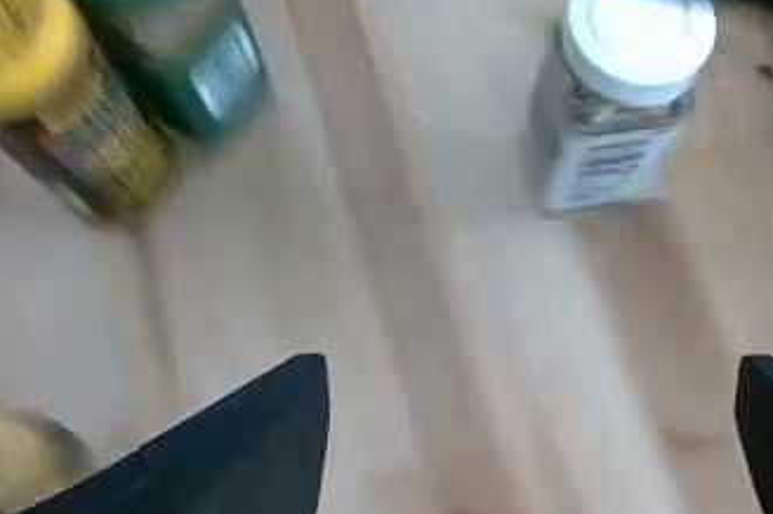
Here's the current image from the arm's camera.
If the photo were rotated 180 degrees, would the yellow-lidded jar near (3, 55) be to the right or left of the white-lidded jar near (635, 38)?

right

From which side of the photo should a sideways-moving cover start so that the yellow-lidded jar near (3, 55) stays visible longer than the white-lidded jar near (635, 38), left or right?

right

